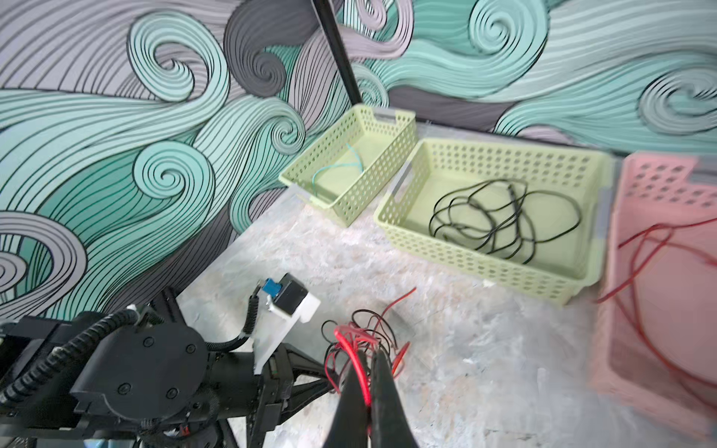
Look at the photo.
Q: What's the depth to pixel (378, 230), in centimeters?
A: Close to 51.3 centimeters.
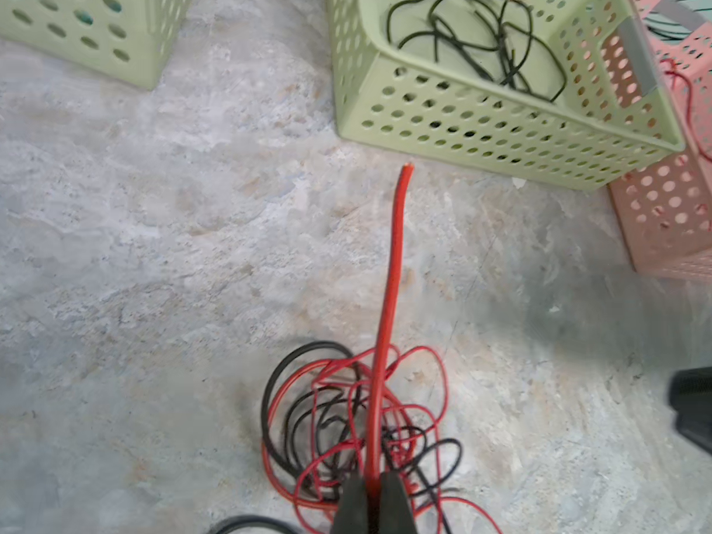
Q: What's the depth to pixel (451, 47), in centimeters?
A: Close to 36.7 centimeters.
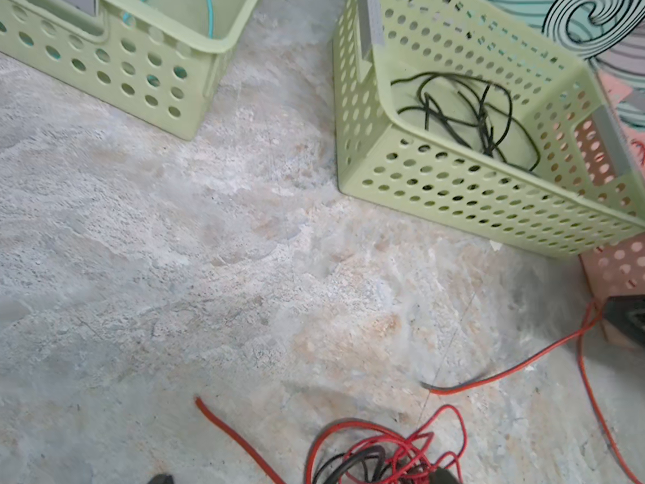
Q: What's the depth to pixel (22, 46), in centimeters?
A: Close to 22.6 centimeters.
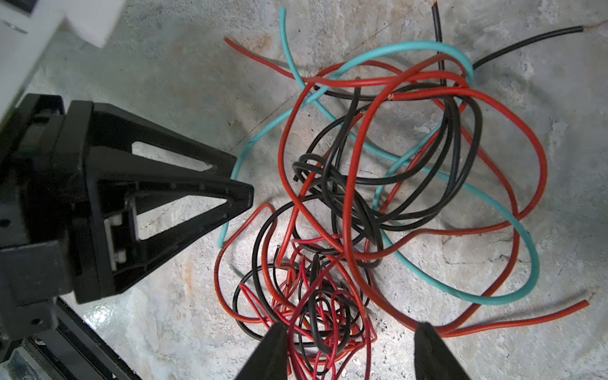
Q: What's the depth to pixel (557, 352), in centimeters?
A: Close to 16.0 centimeters.
